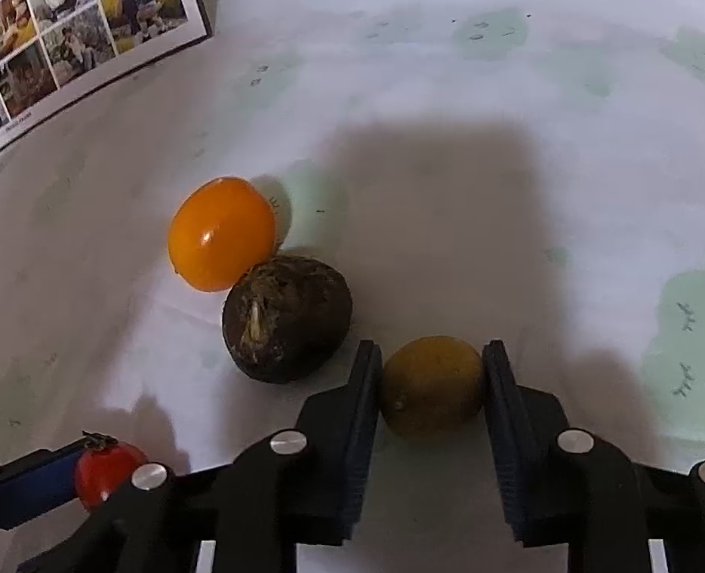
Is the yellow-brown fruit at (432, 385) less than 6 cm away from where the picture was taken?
No

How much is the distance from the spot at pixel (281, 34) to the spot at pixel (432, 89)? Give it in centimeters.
14.7 cm

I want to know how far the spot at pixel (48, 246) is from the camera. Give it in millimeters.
222 mm

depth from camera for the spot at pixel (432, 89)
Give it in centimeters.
20.9 cm

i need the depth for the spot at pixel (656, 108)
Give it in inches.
6.6 in

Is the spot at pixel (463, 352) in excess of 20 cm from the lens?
No

